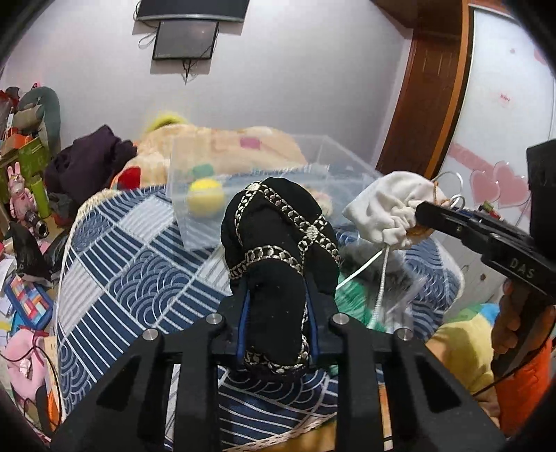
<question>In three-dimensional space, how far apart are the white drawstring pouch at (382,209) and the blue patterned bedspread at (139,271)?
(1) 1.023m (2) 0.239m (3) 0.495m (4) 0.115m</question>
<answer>2</answer>
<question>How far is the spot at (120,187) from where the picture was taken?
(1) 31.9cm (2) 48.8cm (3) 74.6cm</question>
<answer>2</answer>
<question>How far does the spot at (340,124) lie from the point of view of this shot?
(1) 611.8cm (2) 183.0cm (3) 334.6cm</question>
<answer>2</answer>
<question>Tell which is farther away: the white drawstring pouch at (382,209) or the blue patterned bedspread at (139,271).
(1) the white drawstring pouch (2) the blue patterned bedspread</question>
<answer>2</answer>
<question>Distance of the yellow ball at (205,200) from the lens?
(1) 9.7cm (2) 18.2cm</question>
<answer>2</answer>
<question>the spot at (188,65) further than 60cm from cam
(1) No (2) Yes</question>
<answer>2</answer>
